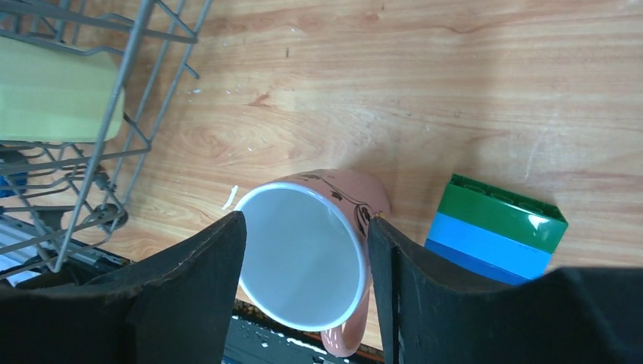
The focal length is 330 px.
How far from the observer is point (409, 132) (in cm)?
22.7

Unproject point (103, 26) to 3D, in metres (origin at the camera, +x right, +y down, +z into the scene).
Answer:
(-0.125, -0.090, 0.187)

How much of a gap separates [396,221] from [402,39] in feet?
0.421

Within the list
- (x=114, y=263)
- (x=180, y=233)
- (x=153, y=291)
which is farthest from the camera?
(x=114, y=263)

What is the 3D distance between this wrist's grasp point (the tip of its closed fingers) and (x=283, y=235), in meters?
0.053

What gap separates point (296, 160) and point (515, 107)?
0.160 m

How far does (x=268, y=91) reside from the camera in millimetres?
273

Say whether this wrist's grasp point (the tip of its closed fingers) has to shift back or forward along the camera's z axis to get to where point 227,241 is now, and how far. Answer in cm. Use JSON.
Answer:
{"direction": "back", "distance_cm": 3.0}

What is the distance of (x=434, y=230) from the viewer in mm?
201

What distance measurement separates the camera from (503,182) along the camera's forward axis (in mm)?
207

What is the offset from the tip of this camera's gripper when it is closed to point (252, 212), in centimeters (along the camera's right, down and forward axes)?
(-3.0, -0.1, 2.6)

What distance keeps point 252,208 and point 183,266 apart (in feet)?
0.291

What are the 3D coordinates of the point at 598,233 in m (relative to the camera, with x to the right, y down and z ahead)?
(0.165, 0.031, 0.189)

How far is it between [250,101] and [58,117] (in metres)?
0.149

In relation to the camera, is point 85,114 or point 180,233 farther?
point 180,233

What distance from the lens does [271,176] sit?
0.948 feet

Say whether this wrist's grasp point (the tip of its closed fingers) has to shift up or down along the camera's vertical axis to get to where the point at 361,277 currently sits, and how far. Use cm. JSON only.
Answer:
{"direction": "down", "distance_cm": 2.8}

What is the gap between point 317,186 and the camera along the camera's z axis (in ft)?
0.516

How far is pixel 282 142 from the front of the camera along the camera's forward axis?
0.908 feet

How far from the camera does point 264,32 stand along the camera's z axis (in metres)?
0.263

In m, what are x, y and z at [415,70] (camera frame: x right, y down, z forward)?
(0.065, -0.074, 0.217)

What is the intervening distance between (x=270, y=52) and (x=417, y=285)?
0.783ft

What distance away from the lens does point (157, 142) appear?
35.0 cm

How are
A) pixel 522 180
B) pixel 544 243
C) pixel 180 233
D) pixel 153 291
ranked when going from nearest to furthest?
pixel 153 291
pixel 544 243
pixel 522 180
pixel 180 233

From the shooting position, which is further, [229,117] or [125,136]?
[125,136]

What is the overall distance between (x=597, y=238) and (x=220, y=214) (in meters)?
0.297
